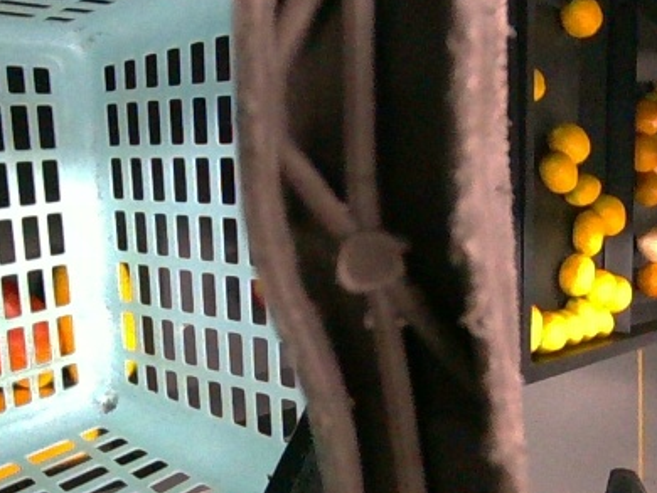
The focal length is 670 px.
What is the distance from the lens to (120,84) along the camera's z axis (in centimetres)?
28.7

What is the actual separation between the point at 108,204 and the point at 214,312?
3.31 inches

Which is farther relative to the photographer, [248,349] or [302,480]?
[248,349]

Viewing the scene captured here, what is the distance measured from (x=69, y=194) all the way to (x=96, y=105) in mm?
46

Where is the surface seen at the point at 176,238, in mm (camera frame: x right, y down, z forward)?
(-70, -4, 304)

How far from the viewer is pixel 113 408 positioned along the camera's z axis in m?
0.345

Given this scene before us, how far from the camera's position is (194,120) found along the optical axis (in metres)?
0.291

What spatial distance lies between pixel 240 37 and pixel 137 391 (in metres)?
0.297

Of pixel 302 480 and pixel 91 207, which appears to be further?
pixel 91 207

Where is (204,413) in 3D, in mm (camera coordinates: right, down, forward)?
(-59, 79, 316)

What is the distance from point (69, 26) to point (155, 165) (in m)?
0.075

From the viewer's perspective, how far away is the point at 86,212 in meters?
0.332

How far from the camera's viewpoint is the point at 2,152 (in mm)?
300

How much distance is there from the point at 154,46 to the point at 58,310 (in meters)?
0.136

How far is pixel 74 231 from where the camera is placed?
0.329 metres

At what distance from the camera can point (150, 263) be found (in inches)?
12.81

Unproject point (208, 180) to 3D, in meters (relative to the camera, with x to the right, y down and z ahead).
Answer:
(-0.054, -0.029, 0.299)

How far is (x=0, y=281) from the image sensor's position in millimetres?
291

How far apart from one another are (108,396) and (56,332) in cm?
4.6

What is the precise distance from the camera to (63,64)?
12.45 inches
